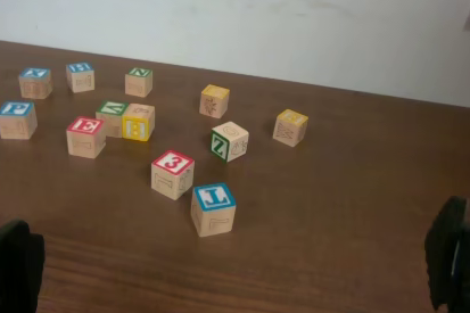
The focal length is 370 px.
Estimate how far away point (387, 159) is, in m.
0.451
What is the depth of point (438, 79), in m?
0.601
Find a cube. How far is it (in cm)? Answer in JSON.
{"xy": [213, 200], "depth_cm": 31.2}
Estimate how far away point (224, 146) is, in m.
0.405
